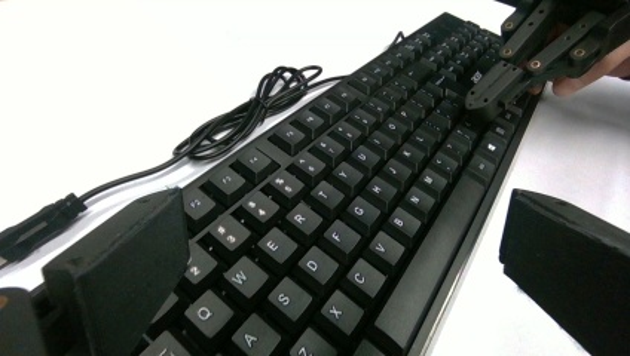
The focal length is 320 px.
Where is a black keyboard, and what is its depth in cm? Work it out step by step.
Location: (335, 215)
Opposite edges: (232, 155), (464, 260)
Apparent size = √((464 − 232)² + (260 − 155)²) = 255 px
True size ≈ 13.1 cm
Depth = focal length × true size ÷ apparent size = 320 × 13.1 ÷ 255 = 16.4 cm
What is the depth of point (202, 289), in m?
0.127
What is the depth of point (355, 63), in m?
0.290
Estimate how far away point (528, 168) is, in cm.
23.1
